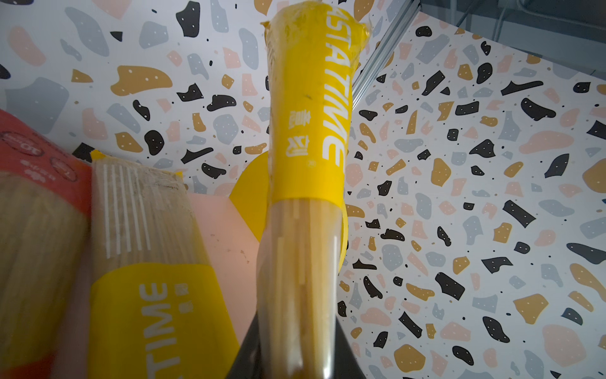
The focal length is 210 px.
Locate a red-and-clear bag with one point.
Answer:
(32, 196)

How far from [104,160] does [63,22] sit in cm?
17.3

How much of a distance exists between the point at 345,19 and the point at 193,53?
327 millimetres

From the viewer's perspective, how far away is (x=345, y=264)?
590 millimetres

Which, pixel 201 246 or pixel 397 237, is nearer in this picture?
pixel 201 246

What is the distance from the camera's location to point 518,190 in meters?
0.431

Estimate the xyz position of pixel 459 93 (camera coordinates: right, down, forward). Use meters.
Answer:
(0.370, -0.229, 0.492)

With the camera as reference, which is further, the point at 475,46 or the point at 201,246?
the point at 475,46

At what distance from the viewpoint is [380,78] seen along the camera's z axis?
22.64 inches

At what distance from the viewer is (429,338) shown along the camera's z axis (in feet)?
1.570

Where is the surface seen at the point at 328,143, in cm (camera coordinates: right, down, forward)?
(1.2, -2.1, 8.5)

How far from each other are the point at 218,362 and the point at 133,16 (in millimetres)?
373

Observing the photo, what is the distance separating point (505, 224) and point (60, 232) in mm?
650

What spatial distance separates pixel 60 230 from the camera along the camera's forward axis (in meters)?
0.136

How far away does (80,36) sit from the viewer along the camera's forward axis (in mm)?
250

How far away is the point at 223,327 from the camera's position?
0.148 metres

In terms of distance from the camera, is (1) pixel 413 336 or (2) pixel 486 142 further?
(1) pixel 413 336

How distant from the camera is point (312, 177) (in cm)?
7.7
